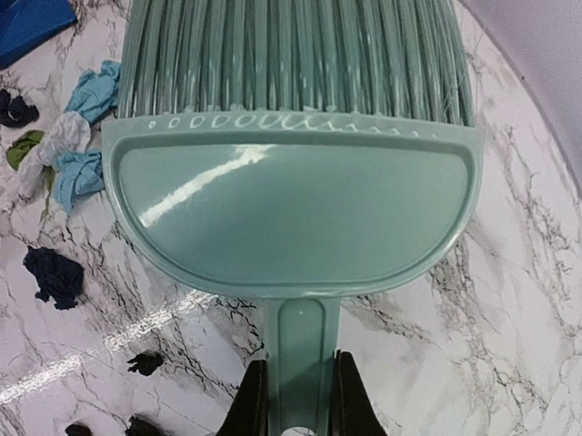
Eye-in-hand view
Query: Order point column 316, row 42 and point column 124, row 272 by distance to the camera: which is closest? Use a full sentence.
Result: For point column 316, row 42 versus point column 124, row 272, closer to the camera is point column 316, row 42.
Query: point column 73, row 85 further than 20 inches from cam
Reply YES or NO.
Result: NO.
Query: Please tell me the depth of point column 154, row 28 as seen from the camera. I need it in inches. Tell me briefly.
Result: The camera depth at point column 154, row 28 is 3.2 inches.
